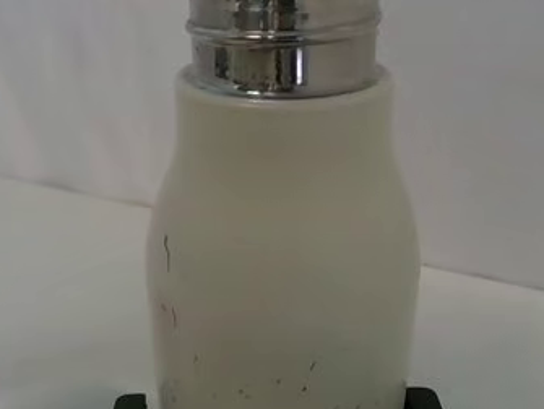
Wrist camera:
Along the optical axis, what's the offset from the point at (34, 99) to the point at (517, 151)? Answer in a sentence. I'd say -4.6 inches.
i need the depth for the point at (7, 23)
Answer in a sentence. It's 18.7 inches away.
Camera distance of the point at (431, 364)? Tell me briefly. Somewhere near 14.1 inches.
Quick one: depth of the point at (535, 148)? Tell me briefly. Estimated at 15.1 inches.
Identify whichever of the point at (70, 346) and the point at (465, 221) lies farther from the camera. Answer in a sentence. It's the point at (465, 221).
